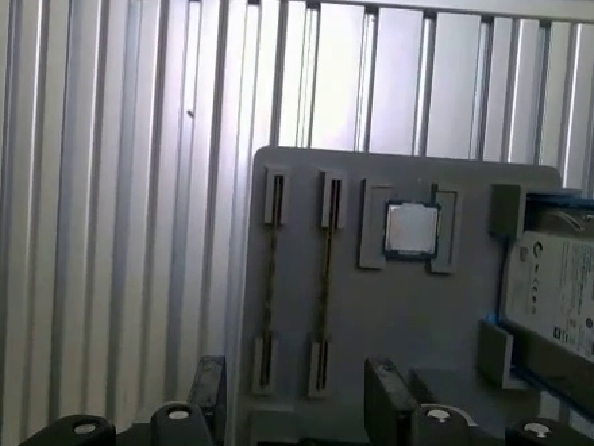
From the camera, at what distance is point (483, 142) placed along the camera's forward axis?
0.369 m

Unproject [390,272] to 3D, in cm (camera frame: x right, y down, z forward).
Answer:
(6.2, 3.3, 36.3)

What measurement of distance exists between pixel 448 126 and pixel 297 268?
0.140m

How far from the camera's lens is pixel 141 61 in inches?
13.63

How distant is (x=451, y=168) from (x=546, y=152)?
2.75 inches

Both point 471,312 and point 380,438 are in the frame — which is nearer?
point 380,438

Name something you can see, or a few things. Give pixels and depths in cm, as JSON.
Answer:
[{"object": "table", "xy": [96, 215], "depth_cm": 35.2}, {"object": "grey tray", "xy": [419, 323], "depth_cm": 36.8}, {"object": "ram", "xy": [327, 283], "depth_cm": 35.6}, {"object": "hard drive", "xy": [581, 296], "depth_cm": 28.5}, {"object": "small chip", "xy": [408, 230], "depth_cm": 35.0}]

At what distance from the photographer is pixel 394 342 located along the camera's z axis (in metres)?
0.368

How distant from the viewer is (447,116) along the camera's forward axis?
1.200 ft

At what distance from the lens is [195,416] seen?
0.104 meters

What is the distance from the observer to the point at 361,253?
1.153 feet

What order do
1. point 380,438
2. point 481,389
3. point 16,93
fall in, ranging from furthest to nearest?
1. point 481,389
2. point 16,93
3. point 380,438

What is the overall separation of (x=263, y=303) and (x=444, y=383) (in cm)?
12.9

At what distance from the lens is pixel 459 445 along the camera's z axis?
3.74 inches

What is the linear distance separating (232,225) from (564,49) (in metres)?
0.254

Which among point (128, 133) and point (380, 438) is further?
point (128, 133)

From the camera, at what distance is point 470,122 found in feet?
1.204

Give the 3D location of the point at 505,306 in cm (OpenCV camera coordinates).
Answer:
(13.5, 5.4, 35.9)
